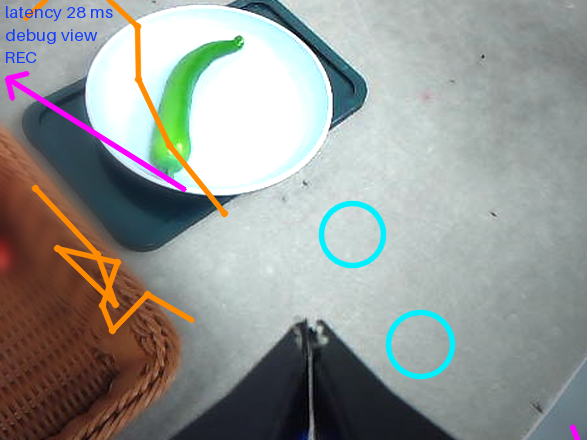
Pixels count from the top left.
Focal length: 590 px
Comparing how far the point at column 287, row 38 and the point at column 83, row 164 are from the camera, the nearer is the point at column 83, row 164.
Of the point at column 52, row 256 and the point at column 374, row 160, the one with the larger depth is the point at column 374, row 160.
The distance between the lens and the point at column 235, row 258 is 45.3 centimeters.
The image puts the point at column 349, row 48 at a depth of 57.7 centimeters.
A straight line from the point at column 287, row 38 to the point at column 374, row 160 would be 14.1 centimeters long.
